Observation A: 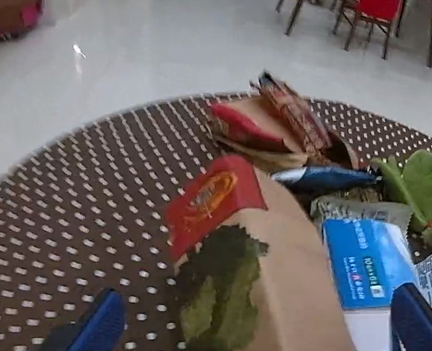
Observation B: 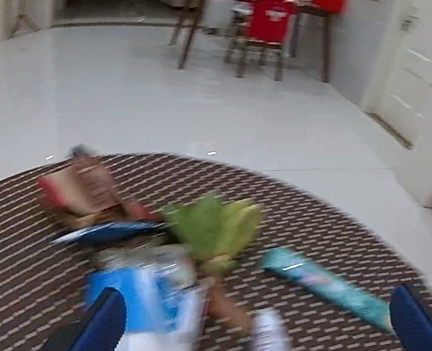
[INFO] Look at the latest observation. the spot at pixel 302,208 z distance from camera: 38.7 centimeters.
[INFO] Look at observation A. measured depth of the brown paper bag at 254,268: 10.7 centimeters.
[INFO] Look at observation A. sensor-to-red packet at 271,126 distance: 23.9 centimeters.
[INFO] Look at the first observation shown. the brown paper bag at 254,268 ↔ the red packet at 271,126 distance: 14.9 centimeters.
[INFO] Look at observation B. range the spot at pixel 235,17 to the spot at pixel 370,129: 202.0 centimeters.
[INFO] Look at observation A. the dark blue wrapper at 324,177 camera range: 20.4 centimeters.
